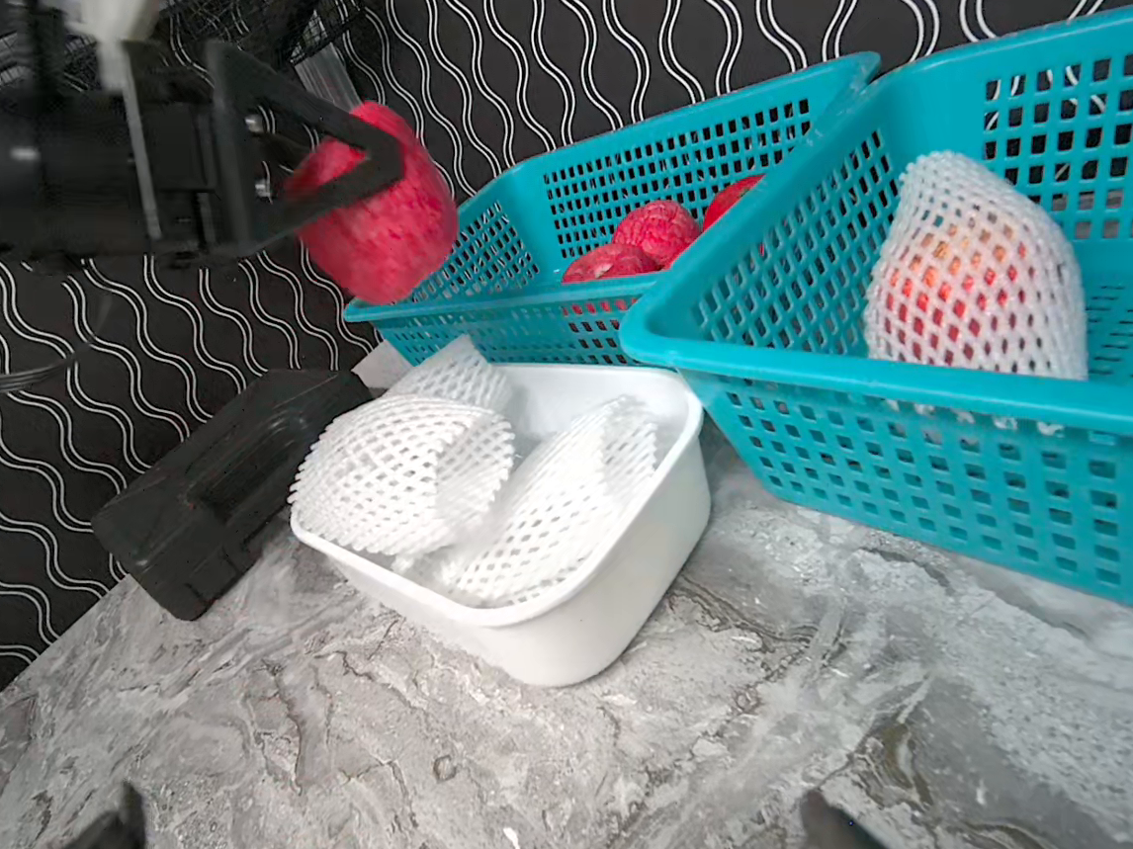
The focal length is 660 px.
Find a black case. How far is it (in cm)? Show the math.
Pixel: (181, 524)
Opposite edges: (135, 577), (349, 372)
Size in pixels = √((349 − 135)² + (577 − 372)²) = 296 px
Actual size ≈ 22.5 cm
Distance = focal length × actual size / size in pixels = 660 × 22.5 / 296 = 50.2 cm
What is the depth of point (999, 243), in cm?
27.2
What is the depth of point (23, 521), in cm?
63.6
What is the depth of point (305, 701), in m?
0.384
